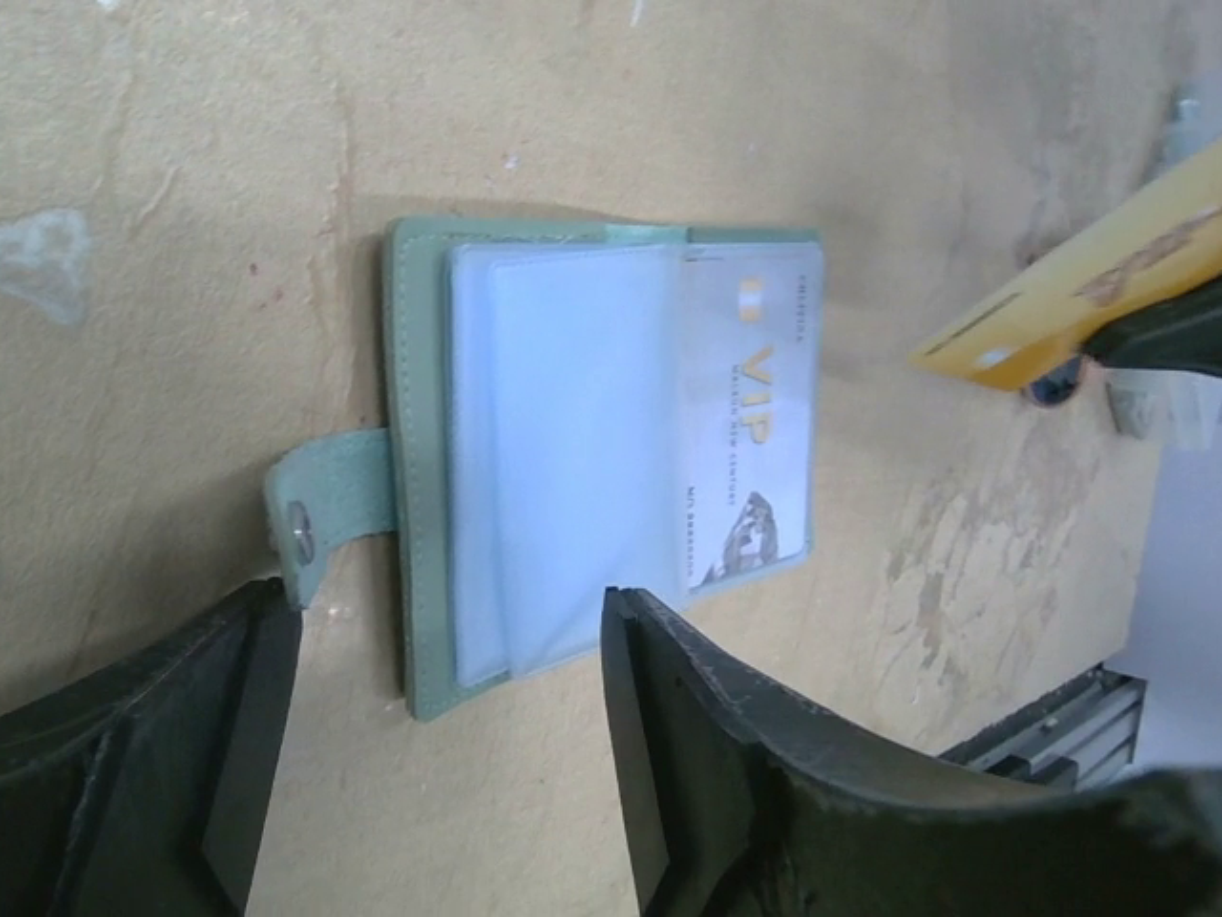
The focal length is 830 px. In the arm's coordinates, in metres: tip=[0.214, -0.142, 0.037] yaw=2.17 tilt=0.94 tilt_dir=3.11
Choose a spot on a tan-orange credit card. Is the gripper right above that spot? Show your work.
Tan-orange credit card: pixel (1207, 214)
Where the gripper would land: (364, 565)
Offset right in the image: about 0.155 m
Offset up in the image: about 0.076 m
Image right, in the arm's axes = (cos(yaw), sin(yaw)) = (cos(2.17), sin(2.17)) = (-0.564, 0.826)
Image up, in the arm's axes = (-sin(yaw), cos(yaw)) = (-0.826, -0.564)
Move = offset right * image right + offset up * image up = 0.155 * (-0.564, 0.826) + 0.076 * (-0.826, -0.564) = (-0.150, 0.085) m
Target = tip + move = (0.214, -0.142) + (-0.150, 0.085) = (0.064, -0.057) m
Length of the move = sqrt((-0.150)^2 + 0.085^2) = 0.172 m
Lined up (within 0.02 m)? 0.172 >= 0.02, so no
